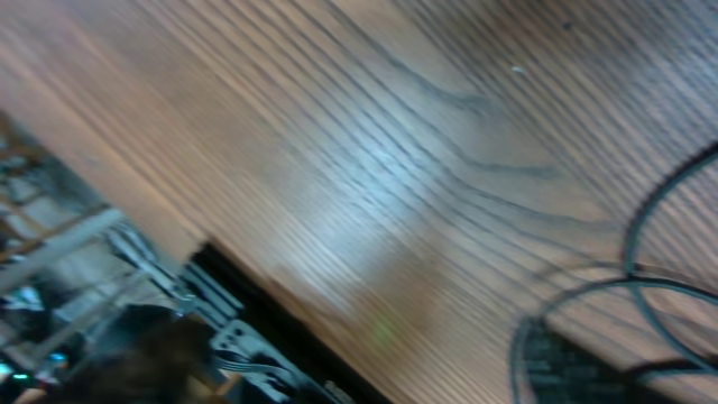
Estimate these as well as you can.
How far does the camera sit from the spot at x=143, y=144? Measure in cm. About 23.6 cm.
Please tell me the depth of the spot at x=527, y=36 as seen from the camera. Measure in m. About 0.116 m.
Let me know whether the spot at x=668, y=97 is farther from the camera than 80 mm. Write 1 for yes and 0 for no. 1
